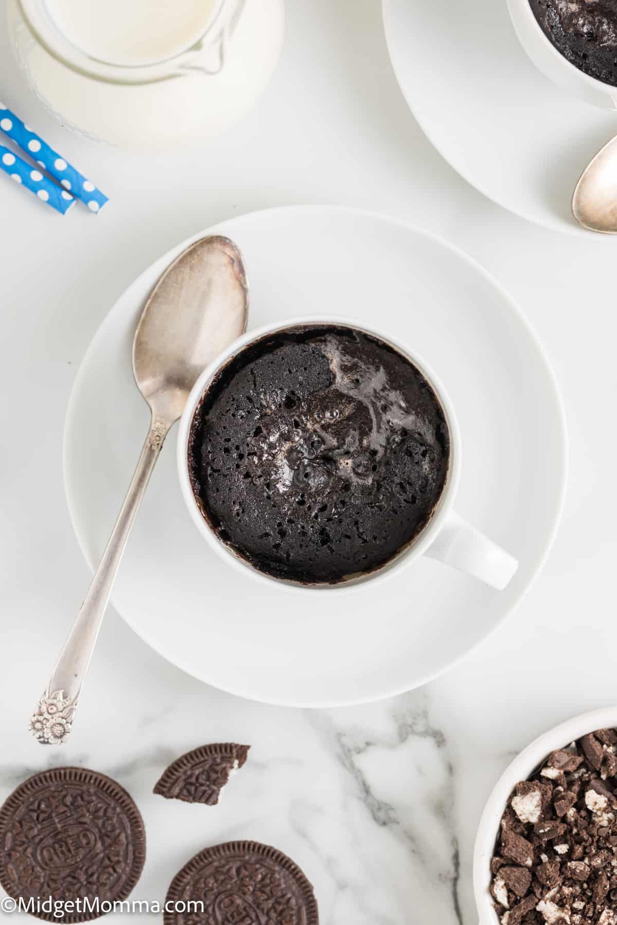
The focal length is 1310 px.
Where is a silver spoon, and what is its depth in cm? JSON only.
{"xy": [166, 388], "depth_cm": 39.4}
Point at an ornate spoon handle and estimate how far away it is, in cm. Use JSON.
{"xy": [93, 608], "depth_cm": 38.4}
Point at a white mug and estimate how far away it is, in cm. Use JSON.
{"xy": [430, 537], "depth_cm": 35.8}
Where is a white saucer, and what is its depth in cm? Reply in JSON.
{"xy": [368, 617], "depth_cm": 40.1}
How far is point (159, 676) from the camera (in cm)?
43.5
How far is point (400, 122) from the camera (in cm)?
42.0
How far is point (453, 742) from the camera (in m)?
0.438
